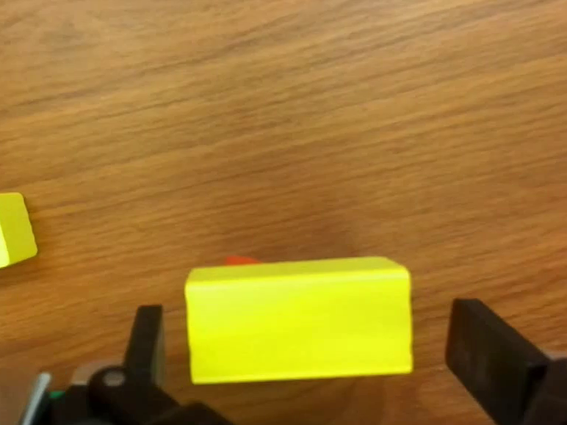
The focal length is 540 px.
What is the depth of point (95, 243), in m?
0.235
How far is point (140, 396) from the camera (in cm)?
10.8
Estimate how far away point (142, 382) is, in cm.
11.4
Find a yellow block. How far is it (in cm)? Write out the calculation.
Location: (298, 321)
Opposite edges: (186, 325), (411, 314)
Apparent size = sqrt((411 - 186)**2 + (325 - 314)**2) = 225 px
Physical size ~ 6.5 cm
Depth = focal length * physical size / apparent size = 540 * 6.5 / 225 = 15.6 cm
